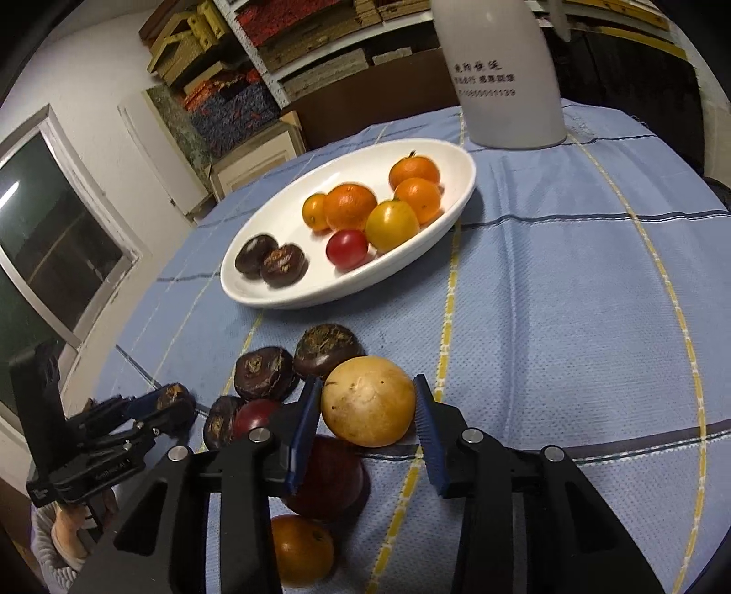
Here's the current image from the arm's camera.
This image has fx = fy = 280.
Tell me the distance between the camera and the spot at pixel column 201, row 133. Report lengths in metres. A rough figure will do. It's about 1.18 meters away.
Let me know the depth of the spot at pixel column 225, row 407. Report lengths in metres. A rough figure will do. Close to 0.15 meters.
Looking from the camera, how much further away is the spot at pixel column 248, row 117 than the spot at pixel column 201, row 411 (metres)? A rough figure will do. By about 0.90 meters.
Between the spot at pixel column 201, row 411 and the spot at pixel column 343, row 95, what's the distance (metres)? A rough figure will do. It comes to 1.18 meters.
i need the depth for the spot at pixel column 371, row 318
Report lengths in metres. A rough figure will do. 0.18 meters or so.
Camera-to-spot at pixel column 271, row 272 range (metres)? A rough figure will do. Depth: 0.22 meters.
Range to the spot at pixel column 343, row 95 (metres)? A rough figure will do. 0.89 meters from the camera.
